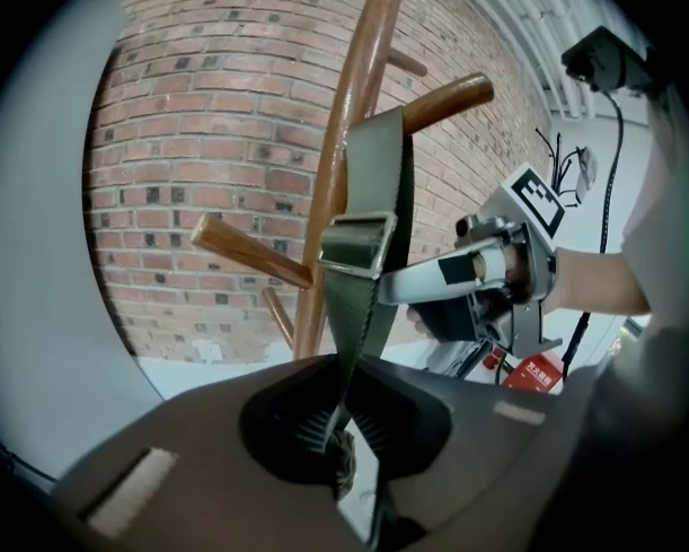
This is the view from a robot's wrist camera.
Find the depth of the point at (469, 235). 14.6 centimeters or so.
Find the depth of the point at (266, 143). 32.1 centimeters or so.
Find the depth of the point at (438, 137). 44.5 centimeters or so.
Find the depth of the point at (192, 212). 32.3 centimeters or so.
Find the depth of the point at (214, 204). 34.0 centimeters or so.
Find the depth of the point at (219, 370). 56.7 centimeters or so.
